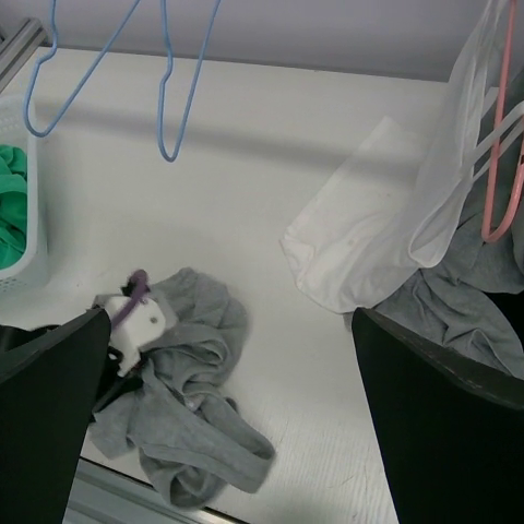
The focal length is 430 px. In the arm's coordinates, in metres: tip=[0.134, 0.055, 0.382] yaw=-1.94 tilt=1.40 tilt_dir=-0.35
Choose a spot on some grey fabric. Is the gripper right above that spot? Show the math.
Grey fabric: at (199, 448)
Going straight down, the gripper lands at: (278, 447)
Gap right in the image ≈ -0.081 m
Gap up in the image ≈ -0.004 m
Image right, in the arm's axes = (cos(yaw), sin(yaw)) = (cos(-1.94), sin(-1.94)) = (-0.361, -0.933)
Image up, in the arm's axes = (-sin(yaw), cos(yaw)) = (0.933, -0.361)
Move = gap right · image right + gap up · image up = -0.081 · (-0.361, -0.933) + (-0.004) · (0.933, -0.361) = (0.026, 0.077) m
Goal = tip + move = (0.134, 0.055) + (0.026, 0.077) = (0.160, 0.132) m
Distance to move = √(0.026² + 0.077²) = 0.081 m
Lined up (within 0.02 m)? 0.081 ≥ 0.02, so no
